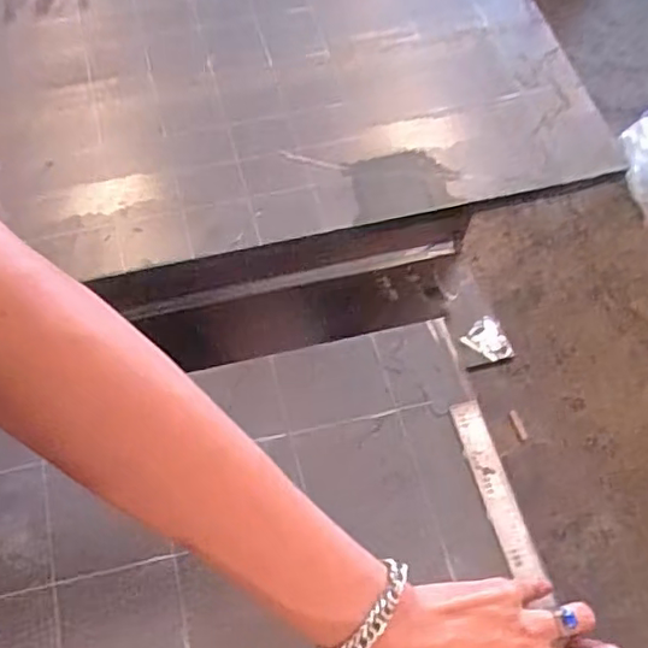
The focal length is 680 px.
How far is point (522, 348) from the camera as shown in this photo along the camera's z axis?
146.8cm

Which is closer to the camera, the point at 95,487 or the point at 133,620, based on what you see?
the point at 95,487

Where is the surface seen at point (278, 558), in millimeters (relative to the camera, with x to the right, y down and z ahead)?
(-19, 100, 284)

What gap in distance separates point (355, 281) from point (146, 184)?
1.502 feet

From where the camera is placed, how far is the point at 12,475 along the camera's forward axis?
1.481 feet

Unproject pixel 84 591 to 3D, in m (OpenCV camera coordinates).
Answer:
(-0.155, 0.174, 0.422)

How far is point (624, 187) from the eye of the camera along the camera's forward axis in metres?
1.660

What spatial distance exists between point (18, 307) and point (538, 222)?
4.953 ft

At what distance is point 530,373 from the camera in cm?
143.7

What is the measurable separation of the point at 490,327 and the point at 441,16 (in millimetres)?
425

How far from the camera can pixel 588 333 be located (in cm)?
147.8

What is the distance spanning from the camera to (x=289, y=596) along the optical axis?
287 millimetres

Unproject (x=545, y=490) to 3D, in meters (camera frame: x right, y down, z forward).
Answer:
(0.424, 0.324, 1.324)

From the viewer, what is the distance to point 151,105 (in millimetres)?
668

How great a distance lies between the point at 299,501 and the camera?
294 millimetres

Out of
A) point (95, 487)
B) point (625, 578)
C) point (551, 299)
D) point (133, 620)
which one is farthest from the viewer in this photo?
point (551, 299)

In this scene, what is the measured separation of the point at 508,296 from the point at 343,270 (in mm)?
653

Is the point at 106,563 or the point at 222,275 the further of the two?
the point at 222,275

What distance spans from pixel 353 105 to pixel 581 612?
49.6cm

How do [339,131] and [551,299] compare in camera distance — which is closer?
[339,131]

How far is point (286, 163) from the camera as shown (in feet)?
2.126

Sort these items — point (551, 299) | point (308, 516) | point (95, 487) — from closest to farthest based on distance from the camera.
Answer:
1. point (95, 487)
2. point (308, 516)
3. point (551, 299)

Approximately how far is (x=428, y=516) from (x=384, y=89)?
42.7 centimetres
